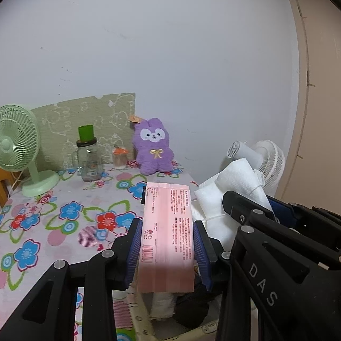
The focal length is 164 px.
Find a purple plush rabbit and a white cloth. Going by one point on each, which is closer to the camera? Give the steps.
Purple plush rabbit: at (154, 145), depth ≈ 56.1 cm
White cloth: at (231, 187), depth ≈ 13.1 cm
Depths: 13.1 < 56.1
Closer: white cloth
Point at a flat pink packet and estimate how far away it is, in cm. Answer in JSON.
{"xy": [168, 229], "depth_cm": 11.8}
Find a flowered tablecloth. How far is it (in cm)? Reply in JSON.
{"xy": [58, 221], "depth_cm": 35.0}
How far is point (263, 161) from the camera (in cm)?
64.8
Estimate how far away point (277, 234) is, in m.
0.064
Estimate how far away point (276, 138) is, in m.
0.882
